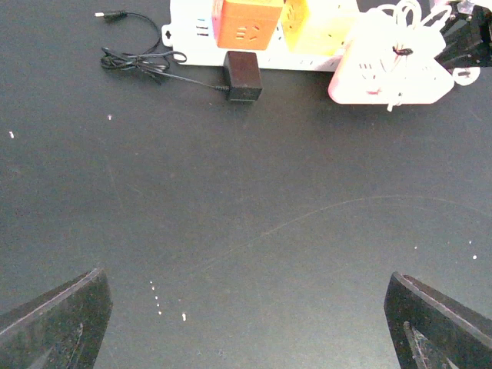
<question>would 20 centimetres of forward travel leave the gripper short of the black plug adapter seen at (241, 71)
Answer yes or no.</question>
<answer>Yes</answer>
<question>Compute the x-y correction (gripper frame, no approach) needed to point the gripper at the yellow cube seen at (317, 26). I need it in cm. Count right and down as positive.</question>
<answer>[+6.9, -8.7]</answer>
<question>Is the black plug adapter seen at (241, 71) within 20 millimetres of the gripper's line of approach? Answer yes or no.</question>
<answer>No</answer>
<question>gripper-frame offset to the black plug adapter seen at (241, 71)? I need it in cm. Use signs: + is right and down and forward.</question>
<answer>[-1.0, -4.4, +27.1]</answer>
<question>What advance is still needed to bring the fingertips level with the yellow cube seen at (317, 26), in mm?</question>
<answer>286</answer>
